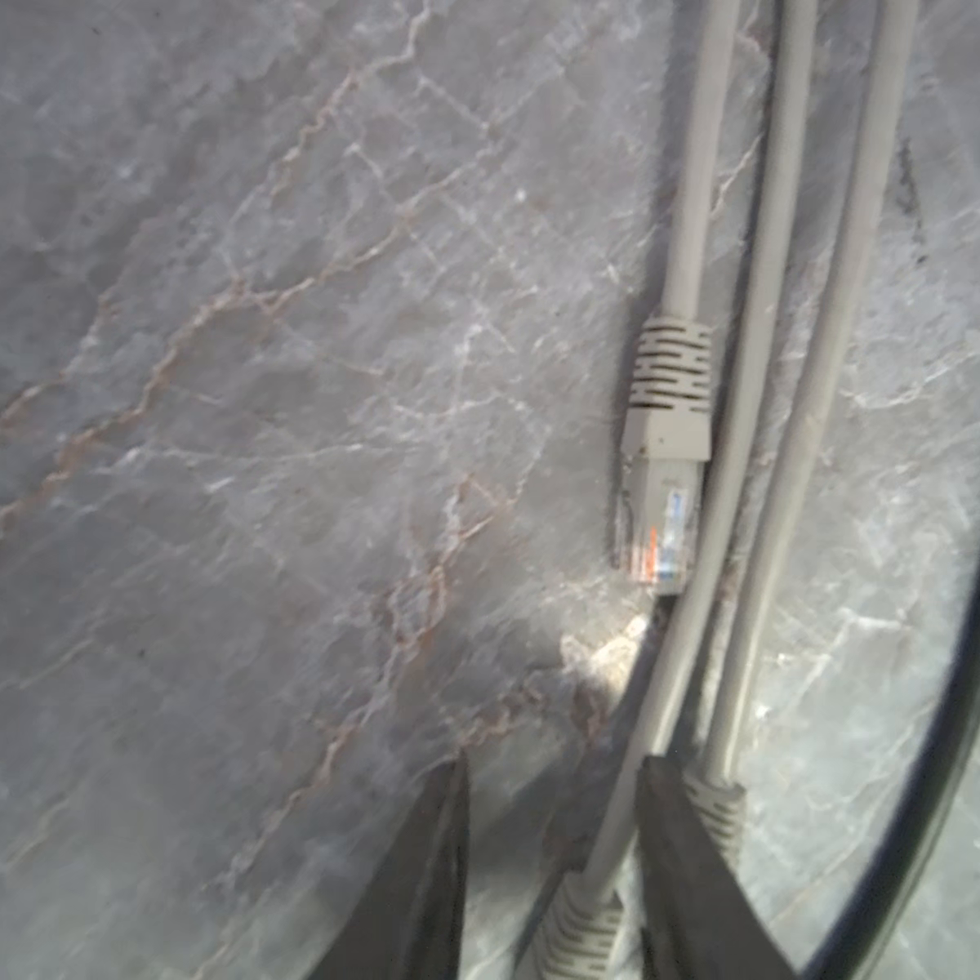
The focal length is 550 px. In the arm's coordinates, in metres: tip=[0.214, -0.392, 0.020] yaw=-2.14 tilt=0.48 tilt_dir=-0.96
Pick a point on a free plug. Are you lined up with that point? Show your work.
Free plug: pixel (666, 458)
Spot straight below the gripper: (525, 775)
Gap right in the image: about 0.023 m
Gap up in the image: about 0.054 m
Image right, in the arm's axes = (cos(yaw), sin(yaw)) = (cos(-2.14), sin(-2.14)) = (-0.539, -0.842)
Image up, in the arm's axes = (-sin(yaw), cos(yaw)) = (0.842, -0.539)
Move = gap right * image right + gap up * image up = 0.023 * (-0.539, -0.842) + 0.054 * (0.842, -0.539) = (0.033, -0.048) m
Goal = tip + move = (0.214, -0.392) + (0.033, -0.048) = (0.247, -0.440) m
Distance to move = sqrt(0.033^2 + (-0.048)^2) = 0.058 m
Lined up (within 0.02 m)? 0.058 >= 0.02, so no
